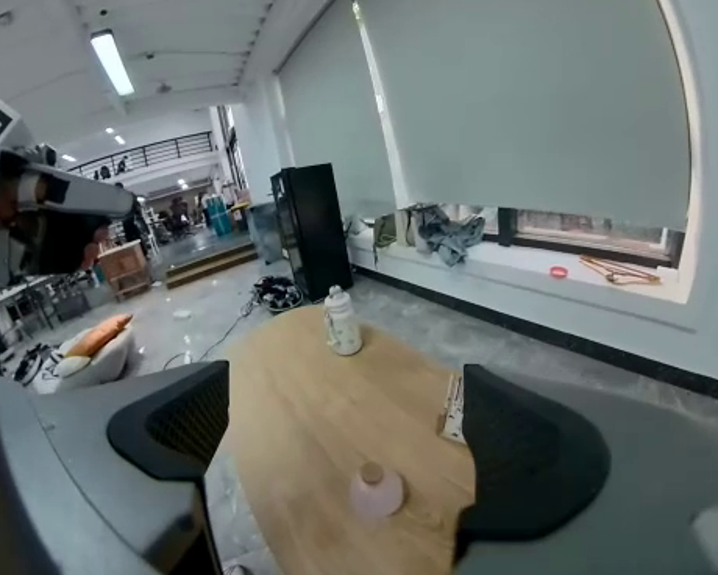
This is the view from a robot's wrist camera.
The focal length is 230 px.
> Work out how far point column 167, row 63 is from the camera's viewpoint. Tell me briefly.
Its depth is about 1.49 m.
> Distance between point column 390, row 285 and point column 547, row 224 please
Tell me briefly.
About 1.20 m, straight-line.
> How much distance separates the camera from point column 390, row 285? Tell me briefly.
Depth: 1.95 m.
